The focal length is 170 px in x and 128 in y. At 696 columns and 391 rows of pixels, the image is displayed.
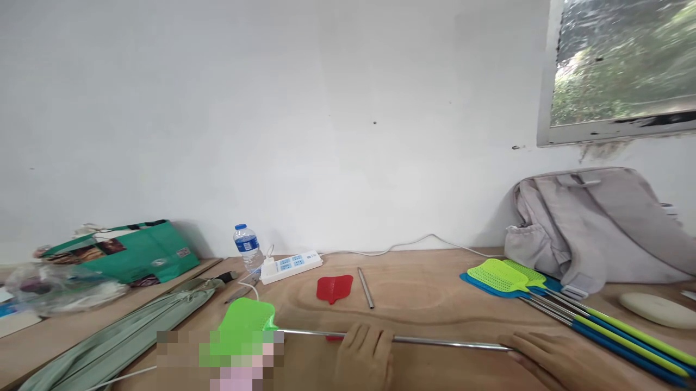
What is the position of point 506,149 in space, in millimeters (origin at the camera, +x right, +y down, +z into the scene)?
(473, -197, 535)

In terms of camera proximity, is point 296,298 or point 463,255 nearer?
point 296,298

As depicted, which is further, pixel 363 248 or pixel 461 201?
pixel 363 248

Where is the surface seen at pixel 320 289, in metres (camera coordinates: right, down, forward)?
(-0.090, 0.345, 0.489)

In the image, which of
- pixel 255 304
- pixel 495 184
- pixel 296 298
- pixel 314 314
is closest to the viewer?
pixel 255 304

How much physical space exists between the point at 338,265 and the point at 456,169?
1.902 ft

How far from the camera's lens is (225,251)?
785 mm

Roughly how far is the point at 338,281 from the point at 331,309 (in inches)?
3.89

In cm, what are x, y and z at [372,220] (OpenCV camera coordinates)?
(7.2, 11.1, 63.8)

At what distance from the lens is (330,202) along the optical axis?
63.0 centimetres

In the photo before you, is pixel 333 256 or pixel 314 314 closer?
pixel 314 314

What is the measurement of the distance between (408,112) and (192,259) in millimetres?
1117

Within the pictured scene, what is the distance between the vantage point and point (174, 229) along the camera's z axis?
731 millimetres

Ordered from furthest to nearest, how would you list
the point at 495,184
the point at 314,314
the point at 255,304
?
the point at 495,184 > the point at 314,314 > the point at 255,304

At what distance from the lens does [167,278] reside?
26.31 inches

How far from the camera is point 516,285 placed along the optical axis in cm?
41.1

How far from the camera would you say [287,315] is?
1.393 feet

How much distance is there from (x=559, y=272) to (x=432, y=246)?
307 mm

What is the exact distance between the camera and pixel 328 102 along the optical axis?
0.54 metres

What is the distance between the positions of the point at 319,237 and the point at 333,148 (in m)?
0.43

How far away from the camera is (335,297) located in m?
0.45

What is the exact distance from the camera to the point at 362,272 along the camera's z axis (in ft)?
1.80

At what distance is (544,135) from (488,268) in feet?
1.88
